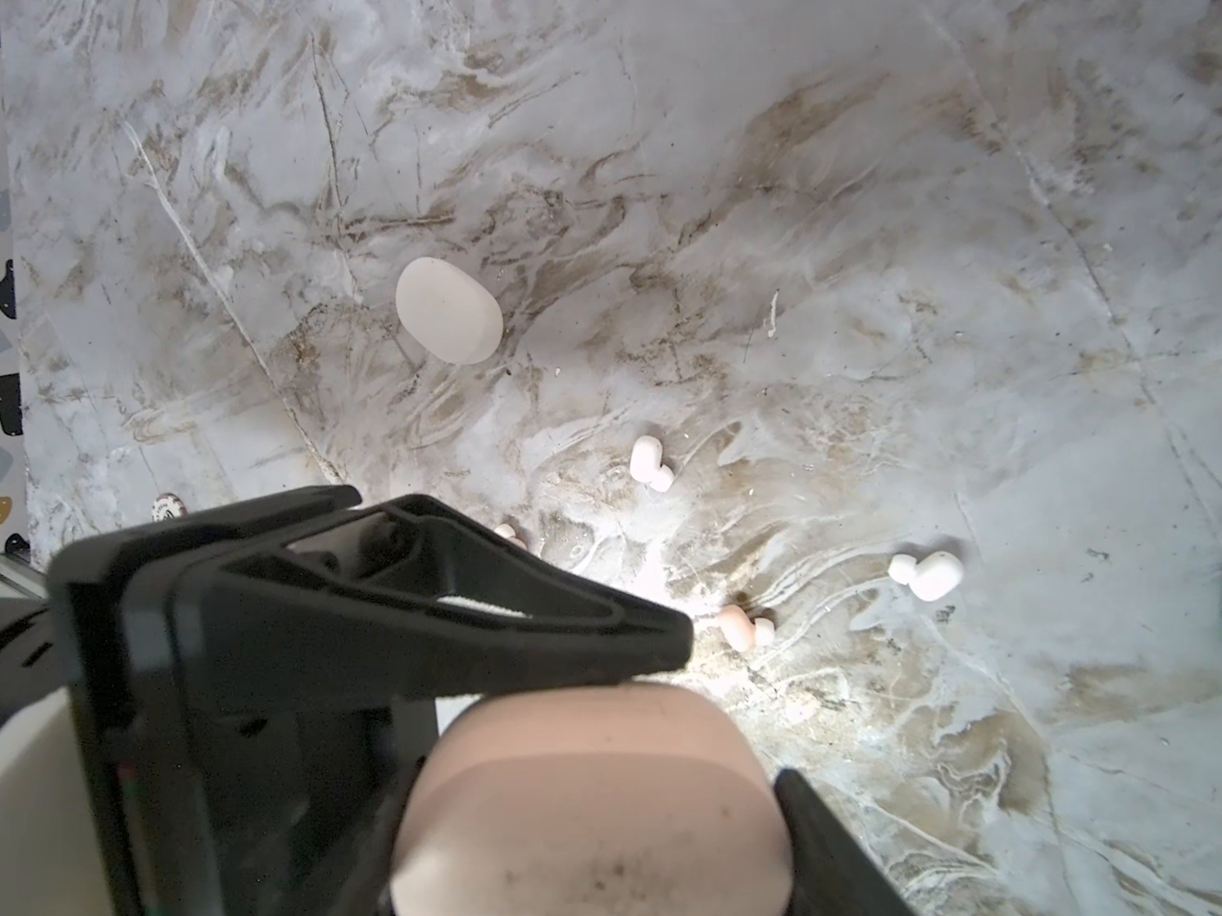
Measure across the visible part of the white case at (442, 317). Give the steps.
Actual size ≈ 4.4 cm
Endpoints: (419, 342), (477, 281)
Apparent size = sqrt((477 - 419)^2 + (342 - 281)^2) = 84 px
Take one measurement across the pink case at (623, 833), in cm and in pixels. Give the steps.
Actual size ≈ 5.7 cm
Endpoints: (397, 833), (788, 833)
Apparent size = 788 - 397 = 391 px
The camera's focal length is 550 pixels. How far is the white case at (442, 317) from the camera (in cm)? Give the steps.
Distance from the camera = focal length * actual size / apparent size = 550 * 4.4 / 84 = 28.8 cm
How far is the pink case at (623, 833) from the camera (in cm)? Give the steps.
Distance from the camera = focal length * actual size / apparent size = 550 * 5.7 / 391 = 8.0 cm
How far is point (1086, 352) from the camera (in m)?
0.212
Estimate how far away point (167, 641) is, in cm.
8.5
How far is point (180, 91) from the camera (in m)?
0.365
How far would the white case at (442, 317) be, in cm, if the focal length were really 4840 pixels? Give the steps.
Distance from the camera = focal length * actual size / apparent size = 4840 * 4.4 / 84 = 253.5 cm
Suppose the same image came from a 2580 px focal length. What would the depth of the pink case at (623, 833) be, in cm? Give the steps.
Distance from the camera = focal length * actual size / apparent size = 2580 * 5.7 / 391 = 37.6 cm
